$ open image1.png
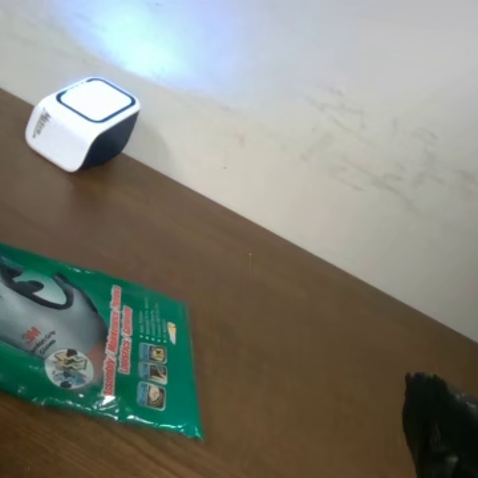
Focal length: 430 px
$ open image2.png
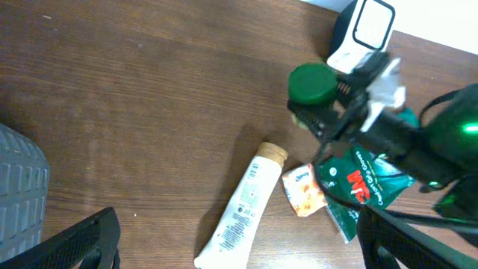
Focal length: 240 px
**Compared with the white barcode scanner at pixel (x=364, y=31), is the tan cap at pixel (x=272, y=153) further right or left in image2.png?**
left

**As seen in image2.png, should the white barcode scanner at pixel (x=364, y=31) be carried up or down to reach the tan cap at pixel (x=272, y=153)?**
down

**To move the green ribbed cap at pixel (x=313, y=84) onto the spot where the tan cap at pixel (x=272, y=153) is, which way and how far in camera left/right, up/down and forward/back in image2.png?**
left 5.1 centimeters; down 9.8 centimeters; forward 3.6 centimeters

